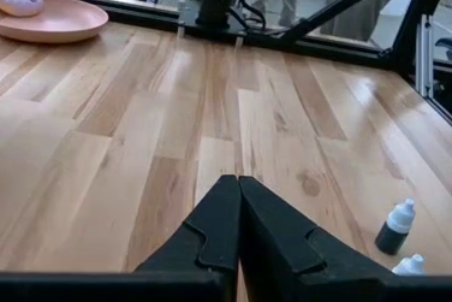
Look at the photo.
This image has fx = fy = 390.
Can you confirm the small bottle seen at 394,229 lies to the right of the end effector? Yep
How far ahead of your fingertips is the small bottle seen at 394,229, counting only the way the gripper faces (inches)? 6.4
